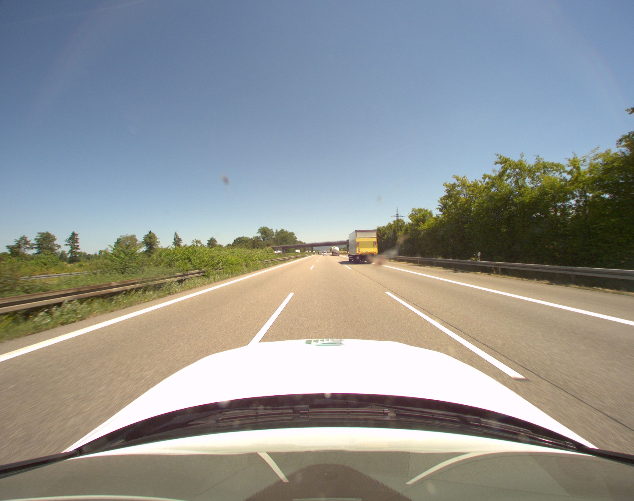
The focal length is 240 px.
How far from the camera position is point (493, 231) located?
17918 mm

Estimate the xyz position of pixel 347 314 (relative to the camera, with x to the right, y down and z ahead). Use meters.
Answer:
(0.62, 1.55, 5.65)

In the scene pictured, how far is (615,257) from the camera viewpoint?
10458mm

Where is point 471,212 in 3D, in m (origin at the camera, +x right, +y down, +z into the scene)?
(13.63, -3.30, 21.54)

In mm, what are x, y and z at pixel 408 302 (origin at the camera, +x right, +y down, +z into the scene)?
(2492, 1530, 6814)

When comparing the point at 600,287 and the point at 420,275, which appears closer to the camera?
the point at 600,287

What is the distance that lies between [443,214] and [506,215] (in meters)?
9.19

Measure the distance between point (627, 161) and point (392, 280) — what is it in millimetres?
10571

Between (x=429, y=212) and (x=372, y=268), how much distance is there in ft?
56.2

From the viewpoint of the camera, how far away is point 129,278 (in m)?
7.97

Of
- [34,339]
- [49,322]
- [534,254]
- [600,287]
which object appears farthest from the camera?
[534,254]

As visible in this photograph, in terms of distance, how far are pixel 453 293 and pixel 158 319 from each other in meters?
8.60

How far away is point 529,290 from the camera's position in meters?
8.52

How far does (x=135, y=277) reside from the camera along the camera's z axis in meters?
8.83

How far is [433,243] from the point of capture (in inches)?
1086

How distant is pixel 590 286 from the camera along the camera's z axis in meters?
8.84

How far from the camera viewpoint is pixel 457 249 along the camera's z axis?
73.9ft

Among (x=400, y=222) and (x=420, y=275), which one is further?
(x=400, y=222)

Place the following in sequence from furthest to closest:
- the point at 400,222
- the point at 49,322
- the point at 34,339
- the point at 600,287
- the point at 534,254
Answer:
the point at 400,222 > the point at 534,254 > the point at 600,287 > the point at 49,322 > the point at 34,339

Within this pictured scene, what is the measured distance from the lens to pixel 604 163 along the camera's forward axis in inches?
423

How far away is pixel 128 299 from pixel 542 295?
1287 cm

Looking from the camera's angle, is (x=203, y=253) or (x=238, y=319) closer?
(x=238, y=319)

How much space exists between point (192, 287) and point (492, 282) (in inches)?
525
